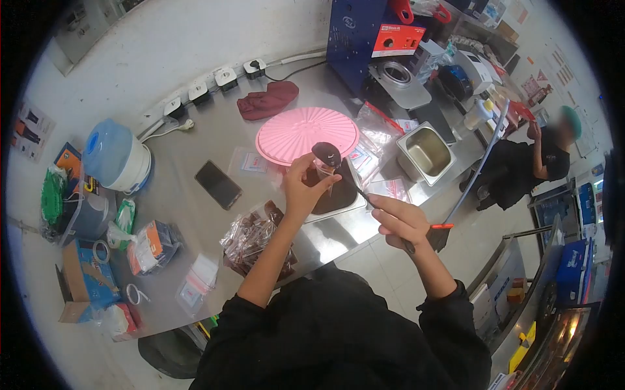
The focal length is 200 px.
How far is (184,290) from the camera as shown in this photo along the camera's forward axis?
0.478 m

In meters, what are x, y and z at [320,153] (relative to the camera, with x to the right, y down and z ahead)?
(0.011, -0.066, 0.276)

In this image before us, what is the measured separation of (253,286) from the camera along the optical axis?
0.320 m

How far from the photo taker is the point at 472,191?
1488 mm

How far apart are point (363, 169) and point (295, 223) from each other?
0.288m

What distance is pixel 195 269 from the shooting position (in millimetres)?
488

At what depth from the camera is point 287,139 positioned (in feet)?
1.685

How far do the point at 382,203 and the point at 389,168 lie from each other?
46.1 cm

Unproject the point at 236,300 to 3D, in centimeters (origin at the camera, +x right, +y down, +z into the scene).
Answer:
(-13.8, 18.3, 31.2)

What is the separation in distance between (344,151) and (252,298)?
1.267ft

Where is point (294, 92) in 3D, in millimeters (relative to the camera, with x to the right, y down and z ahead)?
(-65, -379, 626)

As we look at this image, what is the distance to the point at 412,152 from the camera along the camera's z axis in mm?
599

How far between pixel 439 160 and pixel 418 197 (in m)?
0.154

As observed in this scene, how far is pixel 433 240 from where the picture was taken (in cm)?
128.6

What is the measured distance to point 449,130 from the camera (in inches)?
24.60

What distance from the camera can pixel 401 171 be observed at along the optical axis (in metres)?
0.613
